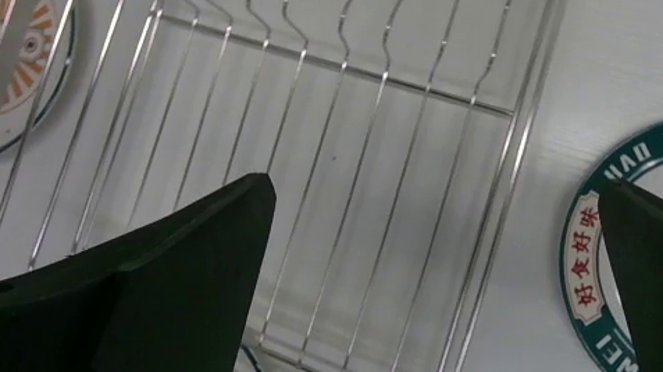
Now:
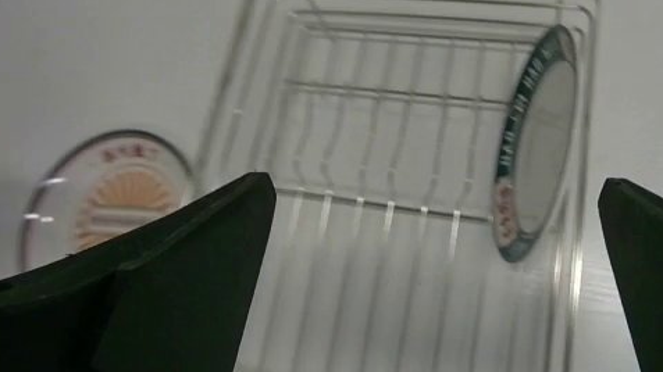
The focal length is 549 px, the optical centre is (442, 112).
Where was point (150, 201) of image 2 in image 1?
[30, 19]
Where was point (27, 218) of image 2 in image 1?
out of view
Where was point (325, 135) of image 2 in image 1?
out of view
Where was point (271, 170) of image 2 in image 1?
out of view
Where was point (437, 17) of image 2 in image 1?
out of view
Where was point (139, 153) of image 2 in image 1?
out of view
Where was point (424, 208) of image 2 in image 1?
[350, 62]
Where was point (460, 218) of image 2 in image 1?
[393, 79]
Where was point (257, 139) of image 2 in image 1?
out of view
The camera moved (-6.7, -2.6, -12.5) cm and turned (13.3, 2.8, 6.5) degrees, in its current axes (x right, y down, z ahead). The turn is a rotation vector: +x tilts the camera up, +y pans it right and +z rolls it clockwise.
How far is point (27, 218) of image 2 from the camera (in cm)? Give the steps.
Same point in image 1: out of view, so can't triangulate
Depth by eye ≈ 57.8 cm
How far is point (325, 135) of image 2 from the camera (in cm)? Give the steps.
Same point in image 1: out of view, so can't triangulate
Depth by eye ≈ 54.8 cm
